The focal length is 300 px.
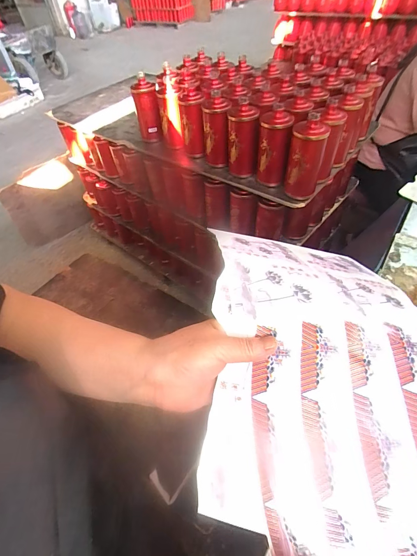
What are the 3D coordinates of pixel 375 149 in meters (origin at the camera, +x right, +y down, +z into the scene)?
(0.717, -0.551, 1.276)

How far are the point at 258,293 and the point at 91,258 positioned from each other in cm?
165.0

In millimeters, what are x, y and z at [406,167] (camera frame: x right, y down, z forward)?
(840, -468, 1259)

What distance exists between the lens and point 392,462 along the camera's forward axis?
0.246 m

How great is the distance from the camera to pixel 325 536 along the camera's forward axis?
0.780ft

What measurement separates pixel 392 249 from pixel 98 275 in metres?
1.458

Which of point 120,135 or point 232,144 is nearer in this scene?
point 232,144

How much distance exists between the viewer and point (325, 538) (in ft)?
0.778

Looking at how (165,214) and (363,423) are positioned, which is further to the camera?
(165,214)

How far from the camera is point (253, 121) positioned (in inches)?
32.35

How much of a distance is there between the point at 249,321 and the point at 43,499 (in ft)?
0.687

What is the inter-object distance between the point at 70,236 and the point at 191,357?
2.074 meters

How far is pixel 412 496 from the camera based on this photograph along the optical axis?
23.8 centimetres

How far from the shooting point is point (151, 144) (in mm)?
1165

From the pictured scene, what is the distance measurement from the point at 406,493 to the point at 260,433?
0.396 ft

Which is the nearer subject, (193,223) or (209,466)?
(209,466)

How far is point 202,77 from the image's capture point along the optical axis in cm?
104.9

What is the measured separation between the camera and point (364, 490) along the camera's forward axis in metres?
0.243

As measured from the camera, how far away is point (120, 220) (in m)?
1.617

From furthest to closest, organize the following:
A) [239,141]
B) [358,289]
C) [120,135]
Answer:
1. [120,135]
2. [239,141]
3. [358,289]

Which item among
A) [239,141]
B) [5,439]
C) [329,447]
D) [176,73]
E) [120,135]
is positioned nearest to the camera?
[5,439]

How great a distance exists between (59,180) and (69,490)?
5.861 ft

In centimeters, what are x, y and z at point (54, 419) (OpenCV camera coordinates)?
(-12.4, 11.4, 23.9)
